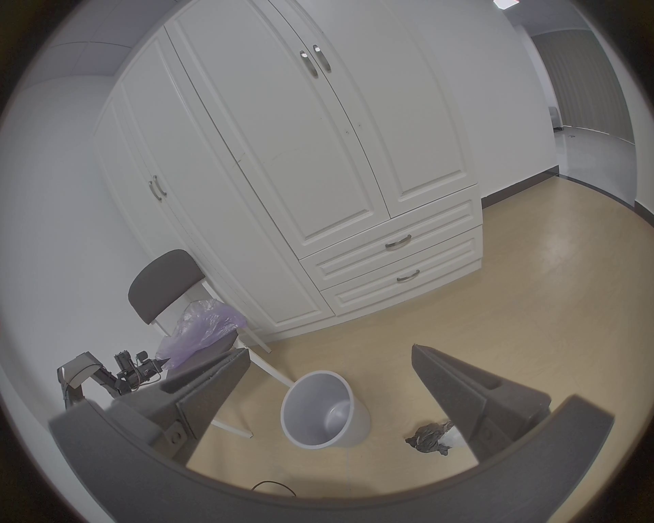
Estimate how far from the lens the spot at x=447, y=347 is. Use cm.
The spot at x=447, y=347 sits 55.3 cm from the camera.
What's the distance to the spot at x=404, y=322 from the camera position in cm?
The camera sees the spot at x=404, y=322 at a depth of 75.1 cm.
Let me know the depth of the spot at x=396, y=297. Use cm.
Looking through the camera, the spot at x=396, y=297 is about 82.7 cm away.
